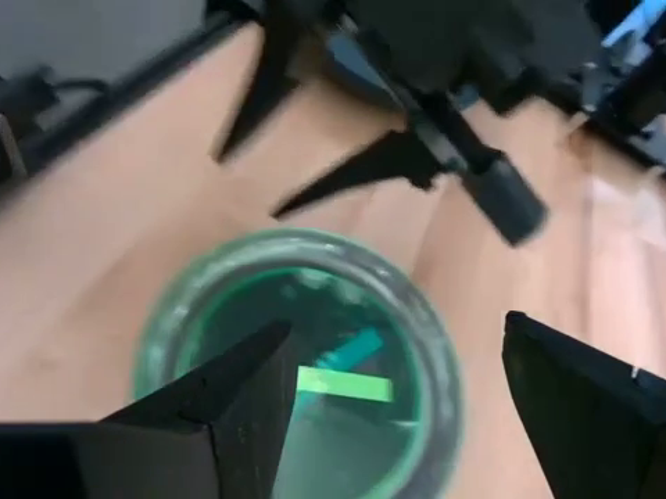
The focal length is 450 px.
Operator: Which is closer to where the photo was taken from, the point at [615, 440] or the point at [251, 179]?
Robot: point at [615, 440]
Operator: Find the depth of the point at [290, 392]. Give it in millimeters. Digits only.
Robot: 96
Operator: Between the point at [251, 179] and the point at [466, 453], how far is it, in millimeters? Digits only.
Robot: 192
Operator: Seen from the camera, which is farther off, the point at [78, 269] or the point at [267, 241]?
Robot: point at [267, 241]
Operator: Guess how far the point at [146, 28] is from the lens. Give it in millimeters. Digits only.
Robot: 297
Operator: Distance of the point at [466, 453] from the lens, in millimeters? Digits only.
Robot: 224
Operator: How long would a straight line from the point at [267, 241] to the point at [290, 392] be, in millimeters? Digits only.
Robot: 154
